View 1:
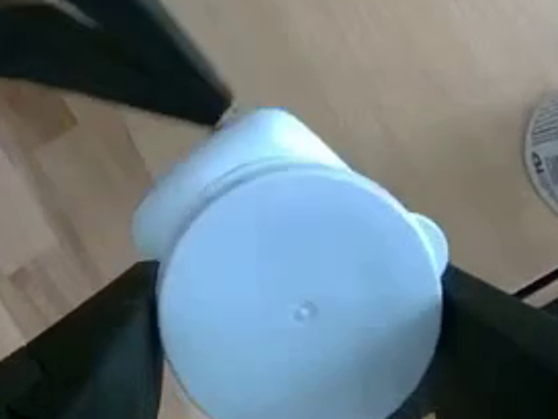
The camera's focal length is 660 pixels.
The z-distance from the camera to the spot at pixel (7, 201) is 357 mm.
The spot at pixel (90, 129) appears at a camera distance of 353 mm.
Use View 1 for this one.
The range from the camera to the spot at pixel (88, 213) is 353 mm.
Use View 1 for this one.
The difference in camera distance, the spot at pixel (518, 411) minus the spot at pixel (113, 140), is -276 mm.
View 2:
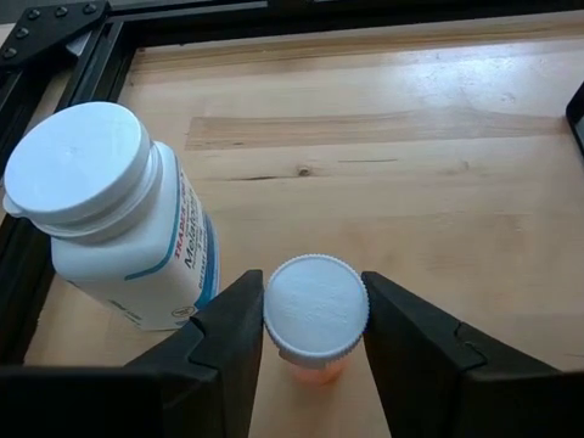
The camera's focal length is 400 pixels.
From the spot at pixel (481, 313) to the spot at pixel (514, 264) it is 27 mm.
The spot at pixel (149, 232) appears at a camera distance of 114 mm.
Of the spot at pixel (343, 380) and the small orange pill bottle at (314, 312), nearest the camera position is the small orange pill bottle at (314, 312).
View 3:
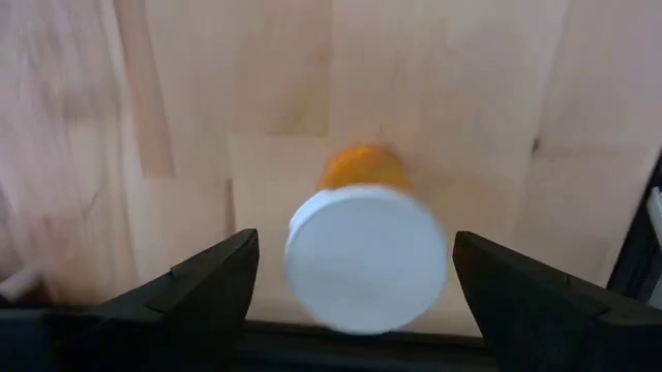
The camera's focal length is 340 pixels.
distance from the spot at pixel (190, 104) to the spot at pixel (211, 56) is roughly 23 mm
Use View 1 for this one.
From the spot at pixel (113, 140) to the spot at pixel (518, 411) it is 305 mm.
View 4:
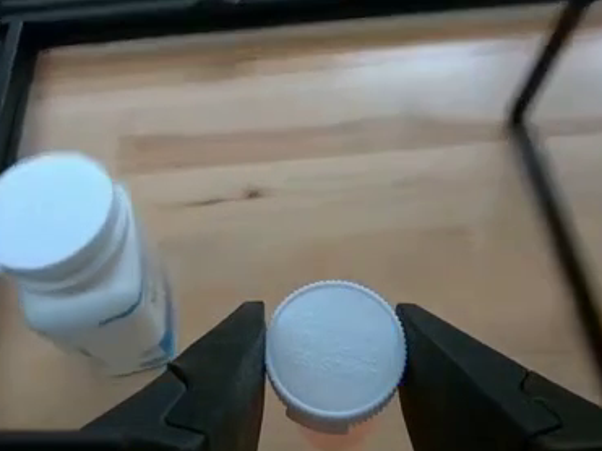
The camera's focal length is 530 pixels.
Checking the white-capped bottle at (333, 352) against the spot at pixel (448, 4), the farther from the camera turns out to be the spot at pixel (448, 4).
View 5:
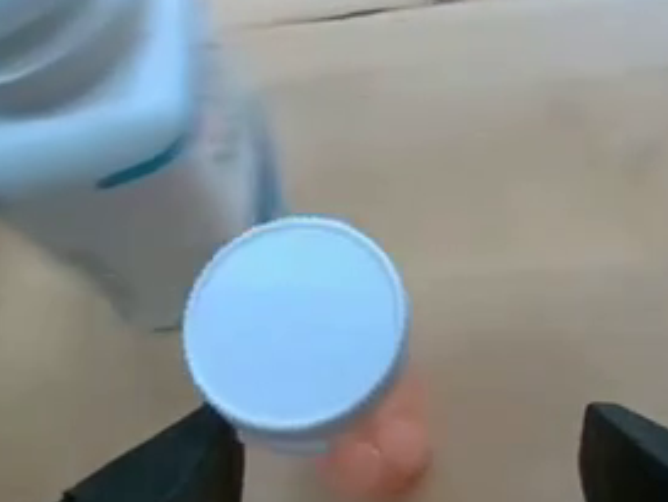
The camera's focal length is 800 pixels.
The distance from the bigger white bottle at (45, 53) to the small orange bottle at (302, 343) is 50 mm.
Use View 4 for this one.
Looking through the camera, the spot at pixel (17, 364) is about 205 mm away.
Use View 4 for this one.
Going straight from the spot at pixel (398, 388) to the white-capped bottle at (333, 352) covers 15 mm.
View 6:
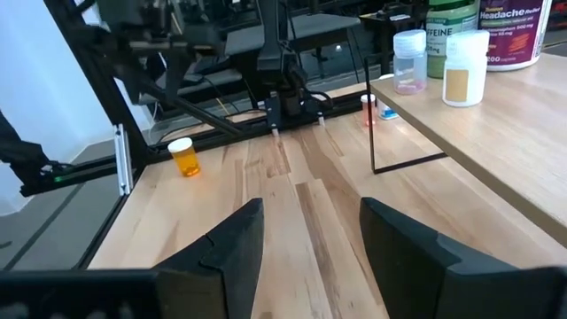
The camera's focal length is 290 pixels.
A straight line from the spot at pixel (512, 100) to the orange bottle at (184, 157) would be 509 mm long.
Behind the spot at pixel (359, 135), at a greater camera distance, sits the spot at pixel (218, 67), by 523 mm.
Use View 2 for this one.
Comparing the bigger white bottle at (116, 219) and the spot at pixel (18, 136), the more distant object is the spot at pixel (18, 136).
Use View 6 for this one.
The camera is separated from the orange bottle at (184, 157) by 560 mm.
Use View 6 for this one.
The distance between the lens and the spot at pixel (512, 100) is 261 mm.
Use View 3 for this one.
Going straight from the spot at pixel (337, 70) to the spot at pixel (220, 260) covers 95 mm.
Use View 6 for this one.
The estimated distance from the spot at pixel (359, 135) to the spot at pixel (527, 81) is 310 mm.
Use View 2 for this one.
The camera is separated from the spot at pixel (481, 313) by 155 mm.
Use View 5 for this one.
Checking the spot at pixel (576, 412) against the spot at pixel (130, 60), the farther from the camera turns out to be the spot at pixel (576, 412).
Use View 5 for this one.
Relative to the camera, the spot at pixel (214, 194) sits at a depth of 129 mm.
